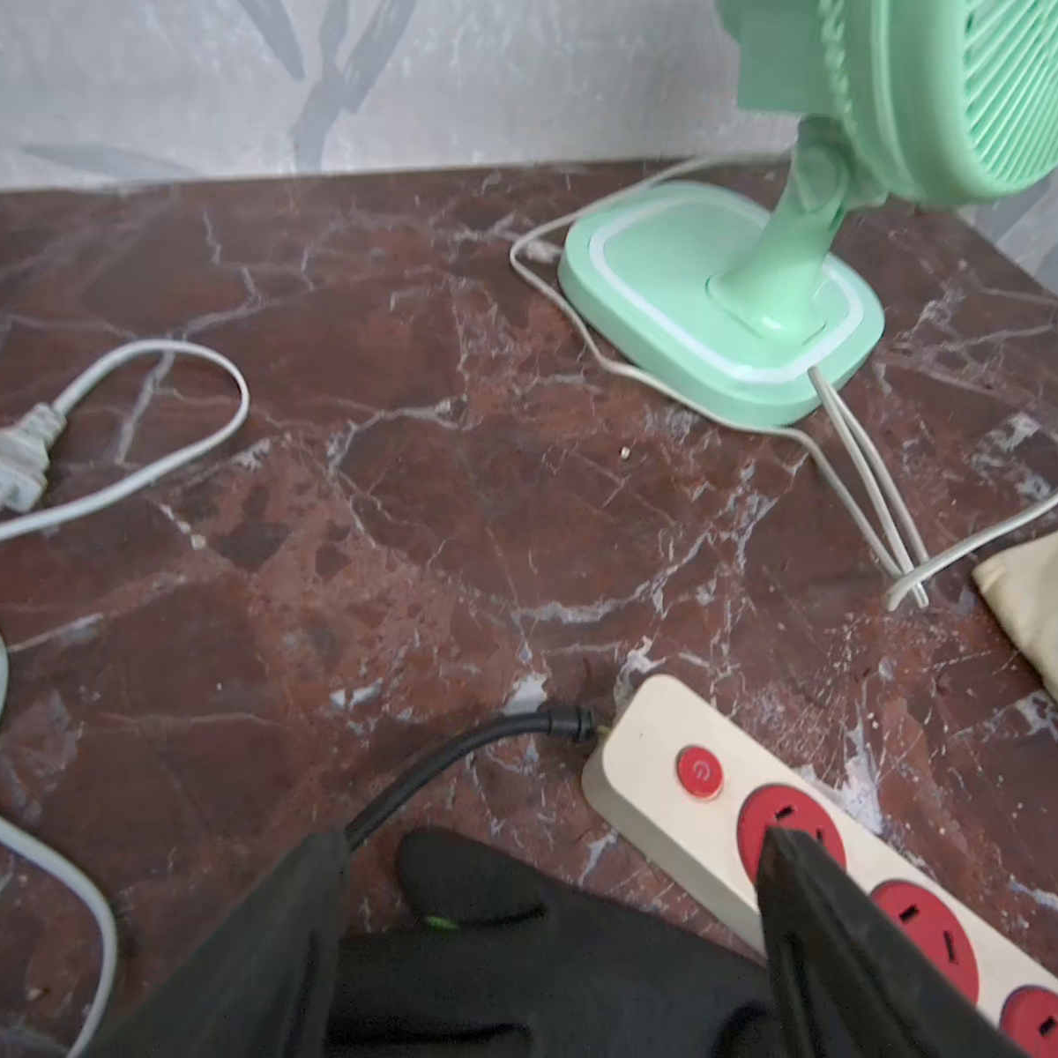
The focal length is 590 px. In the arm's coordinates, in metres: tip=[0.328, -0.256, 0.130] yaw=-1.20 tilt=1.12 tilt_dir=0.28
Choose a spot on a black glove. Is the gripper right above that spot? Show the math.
Black glove: at (533, 967)
Going straight down, the gripper lands at: (486, 928)
Gap right in the image ≈ 0.014 m
Gap up in the image ≈ -0.010 m
Image right, in the arm's axes = (cos(yaw), sin(yaw)) = (cos(-1.20), sin(-1.20)) = (0.362, -0.932)
Image up, in the arm's axes = (-sin(yaw), cos(yaw)) = (0.932, 0.362)
Move = gap right × image right + gap up × image up = 0.014 × (0.362, -0.932) + (-0.010) × (0.932, 0.362) = (-0.004, -0.017) m
Target = tip + move = (0.328, -0.256) + (-0.004, -0.017) = (0.324, -0.273) m
Distance to move = √((-0.004)² + (-0.017)²) = 0.017 m
Lined up (within 0.02 m)? 0.017 < 0.02, so yes
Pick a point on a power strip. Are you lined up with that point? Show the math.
Power strip: at (687, 784)
Going straight down, the gripper lands at: (486, 928)
Gap right in the image ≈ 0.064 m
Gap up in the image ≈ 0.037 m
Image right, in the arm's axes = (cos(yaw), sin(yaw)) = (cos(-1.20), sin(-1.20)) = (0.362, -0.932)
Image up, in the arm's axes = (-sin(yaw), cos(yaw)) = (0.932, 0.362)
Move = gap right × image right + gap up × image up = 0.064 × (0.362, -0.932) + 0.037 × (0.932, 0.362) = (0.058, -0.046) m
Target = tip + move = (0.328, -0.256) + (0.058, -0.046) = (0.386, -0.302) m
Distance to move = √(0.058² + (-0.046)²) = 0.074 m
Lined up (within 0.02 m)? 0.074 ≥ 0.02, so no
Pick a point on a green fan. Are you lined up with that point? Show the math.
Green fan: at (951, 97)
Going straight down, the gripper lands at: (486, 928)
Gap right in the image ≈ 0.129 m
Gap up in the image ≈ 0.211 m
Image right, in the arm's axes = (cos(yaw), sin(yaw)) = (cos(-1.20), sin(-1.20)) = (0.362, -0.932)
Image up, in the arm's axes = (-sin(yaw), cos(yaw)) = (0.932, 0.362)
Move = gap right × image right + gap up × image up = 0.129 × (0.362, -0.932) + 0.211 × (0.932, 0.362) = (0.243, -0.044) m
Target = tip + move = (0.328, -0.256) + (0.243, -0.044) = (0.571, -0.300) m
Distance to move = √(0.243² + (-0.044)²) = 0.247 m
Lined up (within 0.02 m)? 0.247 ≥ 0.02, so no
